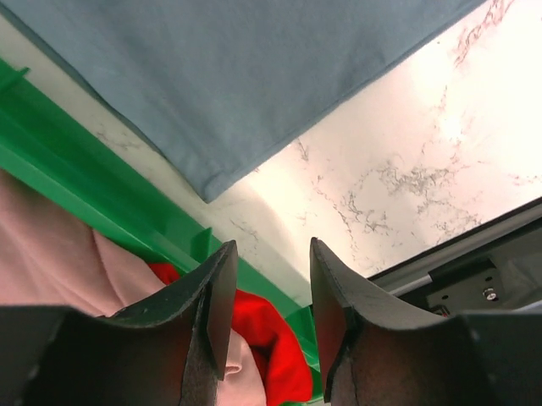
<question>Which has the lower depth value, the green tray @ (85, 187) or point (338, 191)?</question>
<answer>the green tray @ (85, 187)</answer>
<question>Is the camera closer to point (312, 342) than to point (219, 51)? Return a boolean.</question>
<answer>false</answer>
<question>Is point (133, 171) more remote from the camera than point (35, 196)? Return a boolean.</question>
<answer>true</answer>
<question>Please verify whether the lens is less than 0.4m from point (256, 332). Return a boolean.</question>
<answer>true</answer>
